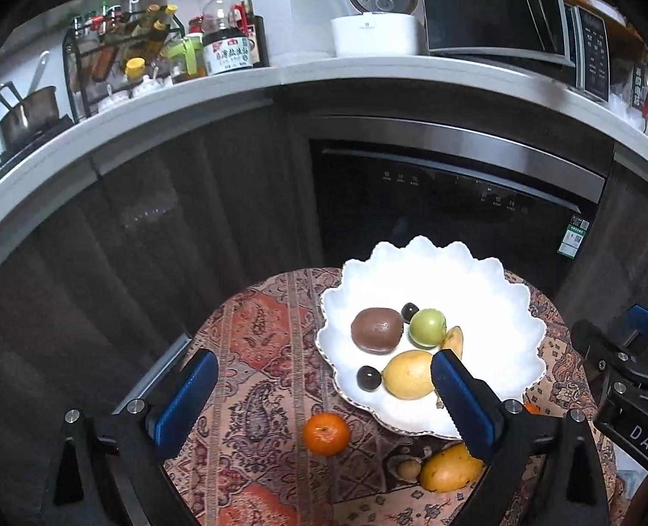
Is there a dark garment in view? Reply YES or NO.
NO
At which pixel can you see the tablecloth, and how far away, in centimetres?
(259,371), 31.5 centimeters
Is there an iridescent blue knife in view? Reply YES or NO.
NO
